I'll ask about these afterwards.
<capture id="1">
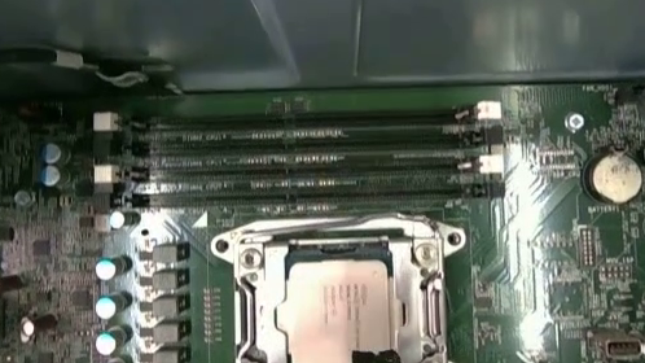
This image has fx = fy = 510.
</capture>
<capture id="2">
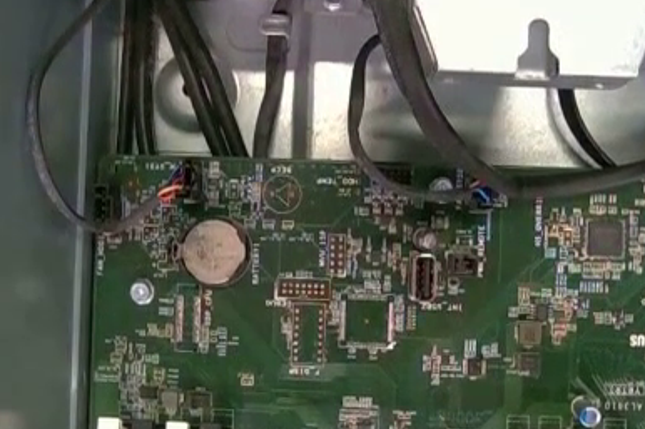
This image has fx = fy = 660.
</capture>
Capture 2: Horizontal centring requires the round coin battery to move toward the right.
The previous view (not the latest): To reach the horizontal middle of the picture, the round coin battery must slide left.
